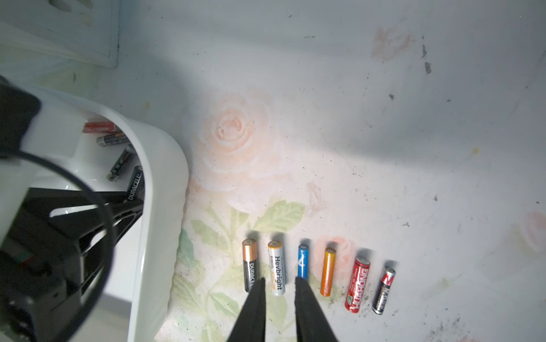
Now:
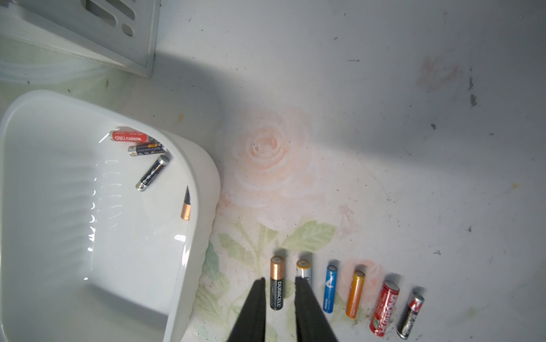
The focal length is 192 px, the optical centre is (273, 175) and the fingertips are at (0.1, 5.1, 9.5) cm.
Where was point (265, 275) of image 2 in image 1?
[239, 259]
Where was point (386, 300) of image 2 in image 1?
[357, 275]
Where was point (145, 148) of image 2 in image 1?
[112, 137]
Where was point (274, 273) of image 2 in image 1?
[246, 255]
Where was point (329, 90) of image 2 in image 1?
[288, 68]
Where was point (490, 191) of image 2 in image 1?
[452, 159]
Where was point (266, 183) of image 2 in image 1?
[234, 165]
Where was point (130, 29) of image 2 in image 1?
[88, 19]
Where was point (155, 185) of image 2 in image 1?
[125, 174]
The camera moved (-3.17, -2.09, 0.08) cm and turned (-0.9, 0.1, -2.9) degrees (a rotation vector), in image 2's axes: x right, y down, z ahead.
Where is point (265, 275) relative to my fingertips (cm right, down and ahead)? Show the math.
Match in image 1: (239, 259)
Lens distortion: small
Without the rotation = (239, 259) rotated by (0.9, -0.1, 2.9) degrees = (235, 254)
Shift in x = 235 - 265 = -30 px
Pixels from centre = 235 - 273 = -38 px
Depth = (focal length * move right - pixels from centre * move ahead) / shift = (192 * (-3.17) - (-38) * 0.08) / (-30) = (-608.64 - (-3.04)) / (-30) = -605.6 / (-30) = 20.2 cm
Right of the camera: about -0.9 cm
Down from the camera: about 9.8 cm
Offset = (right, down, depth) - fingertips = (-0.9, 9.8, 20.2) - (0.1, 5.1, 9.5) = (-1.0, 4.7, 10.7) cm
Between the fingers? no
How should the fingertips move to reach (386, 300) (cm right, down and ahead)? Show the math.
Match in image 1: (357, 275)
Lens distortion: small
Without the rotation = (357, 275) rotated by (0.9, -0.1, 2.9) degrees = (351, 275)
Shift in x = 351 - 386 = -35 px
Pixels from centre = 351 - 273 = 78 px
Depth = (focal length * move right - pixels from centre * move ahead) / shift = (192 * (-3.17) - 78 * 0.08) / (-35) = (-608.64 - 6.24) / (-35) = -614.88 / (-35) = 17.6 cm
Right of the camera: about 10.3 cm
Down from the camera: about 10.7 cm
Offset = (right, down, depth) - fingertips = (10.3, 10.7, 17.6) - (0.1, 5.1, 9.5) = (10.2, 5.6, 8.1) cm
Between the fingers? no
